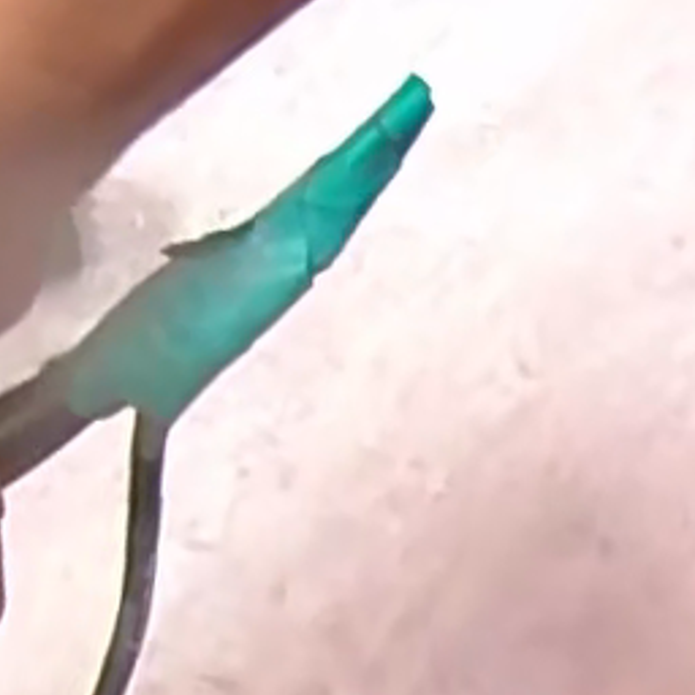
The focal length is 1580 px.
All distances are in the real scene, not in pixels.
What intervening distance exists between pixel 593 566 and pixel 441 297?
127mm

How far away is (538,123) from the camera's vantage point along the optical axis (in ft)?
2.189

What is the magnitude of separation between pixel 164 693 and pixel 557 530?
0.155 m

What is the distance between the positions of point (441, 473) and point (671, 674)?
11.4 centimetres

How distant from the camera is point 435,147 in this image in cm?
66.0

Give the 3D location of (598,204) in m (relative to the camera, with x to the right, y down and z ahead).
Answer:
(0.103, -0.059, 0.649)

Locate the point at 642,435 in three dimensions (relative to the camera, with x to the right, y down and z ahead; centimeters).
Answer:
(11.3, 3.4, 59.9)

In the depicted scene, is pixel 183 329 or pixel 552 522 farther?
pixel 552 522

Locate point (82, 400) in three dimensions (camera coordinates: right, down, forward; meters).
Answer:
(-0.044, 0.009, 0.273)

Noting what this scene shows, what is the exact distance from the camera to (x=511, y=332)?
619 millimetres

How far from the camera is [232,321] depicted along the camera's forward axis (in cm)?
26.7

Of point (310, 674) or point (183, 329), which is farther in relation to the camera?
point (310, 674)

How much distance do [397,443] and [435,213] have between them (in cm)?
10.2

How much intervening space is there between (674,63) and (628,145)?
1.80 inches

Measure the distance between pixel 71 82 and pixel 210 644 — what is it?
38.6cm

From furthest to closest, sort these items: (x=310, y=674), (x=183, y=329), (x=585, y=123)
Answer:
(x=585, y=123), (x=310, y=674), (x=183, y=329)

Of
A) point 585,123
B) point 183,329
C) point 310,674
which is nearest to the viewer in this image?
point 183,329

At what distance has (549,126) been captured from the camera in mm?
666

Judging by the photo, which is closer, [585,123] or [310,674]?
[310,674]

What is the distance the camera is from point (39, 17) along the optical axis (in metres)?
0.213

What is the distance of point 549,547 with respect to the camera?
0.578 m

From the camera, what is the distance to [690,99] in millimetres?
668

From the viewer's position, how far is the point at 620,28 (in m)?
0.682
